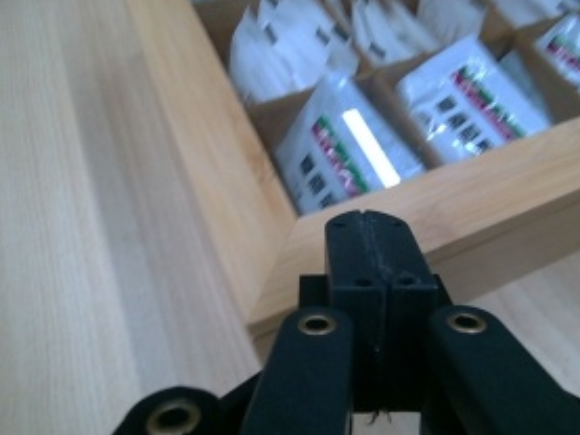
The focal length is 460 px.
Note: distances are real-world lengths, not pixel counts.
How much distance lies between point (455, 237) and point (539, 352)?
0.347ft

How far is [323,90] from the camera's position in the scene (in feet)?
0.545

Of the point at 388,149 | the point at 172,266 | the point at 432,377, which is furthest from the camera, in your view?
the point at 172,266

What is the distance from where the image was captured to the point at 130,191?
23.9 cm

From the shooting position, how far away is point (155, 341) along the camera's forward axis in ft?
0.652

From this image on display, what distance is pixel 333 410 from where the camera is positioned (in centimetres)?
5.2

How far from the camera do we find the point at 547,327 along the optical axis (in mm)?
195

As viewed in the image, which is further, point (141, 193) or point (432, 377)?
point (141, 193)

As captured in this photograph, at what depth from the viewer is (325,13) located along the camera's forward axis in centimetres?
19.1

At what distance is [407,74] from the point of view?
180mm

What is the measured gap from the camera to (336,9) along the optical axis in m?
0.197

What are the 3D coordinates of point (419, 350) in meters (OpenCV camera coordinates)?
(0.022, 0.023, 0.076)

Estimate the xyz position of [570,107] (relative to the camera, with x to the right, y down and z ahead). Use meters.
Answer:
(0.114, -0.045, 0.175)

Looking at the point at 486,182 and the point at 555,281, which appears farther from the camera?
the point at 555,281

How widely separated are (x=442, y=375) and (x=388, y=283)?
0.058 feet

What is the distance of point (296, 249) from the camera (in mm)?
123

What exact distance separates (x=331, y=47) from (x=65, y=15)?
224mm

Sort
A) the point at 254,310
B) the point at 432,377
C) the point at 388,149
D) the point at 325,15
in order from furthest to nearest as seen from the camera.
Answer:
the point at 325,15 > the point at 388,149 > the point at 254,310 > the point at 432,377

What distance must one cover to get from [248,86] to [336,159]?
5.5 cm

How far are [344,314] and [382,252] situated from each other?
19mm

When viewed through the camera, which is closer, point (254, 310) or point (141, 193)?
point (254, 310)

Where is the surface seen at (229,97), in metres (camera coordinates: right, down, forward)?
(-0.020, -0.040, 0.151)

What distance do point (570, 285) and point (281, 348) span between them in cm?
19.4
